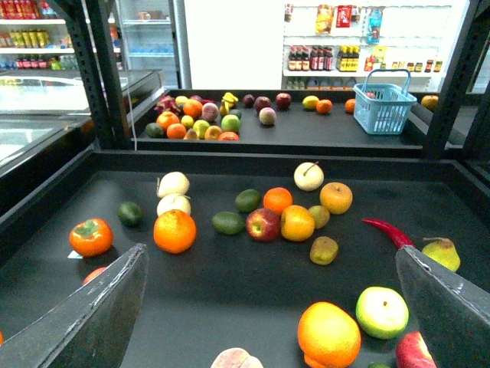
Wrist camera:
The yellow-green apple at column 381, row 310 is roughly 9 centimetres across.
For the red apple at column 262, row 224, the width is 8 centimetres.
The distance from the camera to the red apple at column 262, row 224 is 71 centimetres.
